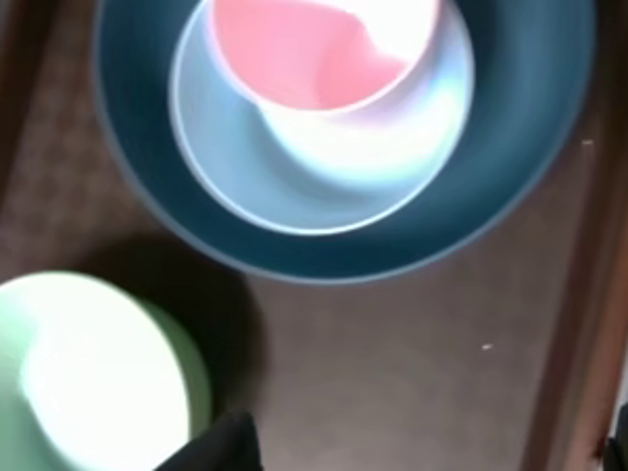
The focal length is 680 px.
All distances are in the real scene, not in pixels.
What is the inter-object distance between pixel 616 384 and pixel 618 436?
7.69 inches

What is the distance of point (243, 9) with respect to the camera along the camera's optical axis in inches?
9.29

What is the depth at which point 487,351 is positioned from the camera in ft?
0.941

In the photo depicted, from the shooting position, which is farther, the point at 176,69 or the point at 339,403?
the point at 339,403

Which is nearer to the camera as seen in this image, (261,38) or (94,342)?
(261,38)

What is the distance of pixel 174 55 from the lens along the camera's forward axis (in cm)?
31.1

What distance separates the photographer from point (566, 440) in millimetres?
266

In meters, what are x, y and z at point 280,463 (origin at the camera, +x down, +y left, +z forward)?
(0.102, 0.013, 0.311)

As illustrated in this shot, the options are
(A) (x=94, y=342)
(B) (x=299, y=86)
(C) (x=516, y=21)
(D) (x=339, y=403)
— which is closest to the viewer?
(B) (x=299, y=86)

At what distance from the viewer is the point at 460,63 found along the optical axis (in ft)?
0.823

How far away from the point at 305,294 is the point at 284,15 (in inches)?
5.04

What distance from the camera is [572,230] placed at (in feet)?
0.915

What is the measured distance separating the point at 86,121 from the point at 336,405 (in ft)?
0.601

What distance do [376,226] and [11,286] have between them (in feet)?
0.498

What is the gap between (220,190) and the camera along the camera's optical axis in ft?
0.907

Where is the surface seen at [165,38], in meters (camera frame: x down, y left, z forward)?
(-0.087, 0.063, 0.310)

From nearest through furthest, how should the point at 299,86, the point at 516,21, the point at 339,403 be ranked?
1. the point at 299,86
2. the point at 516,21
3. the point at 339,403

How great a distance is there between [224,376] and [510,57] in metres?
0.192

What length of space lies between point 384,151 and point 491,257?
0.215 feet

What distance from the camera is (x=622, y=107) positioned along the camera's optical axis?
276mm

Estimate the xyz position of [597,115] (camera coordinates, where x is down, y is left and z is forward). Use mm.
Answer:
(-52, -124, 279)

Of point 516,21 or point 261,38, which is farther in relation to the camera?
point 516,21

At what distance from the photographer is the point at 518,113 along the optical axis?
0.269 m
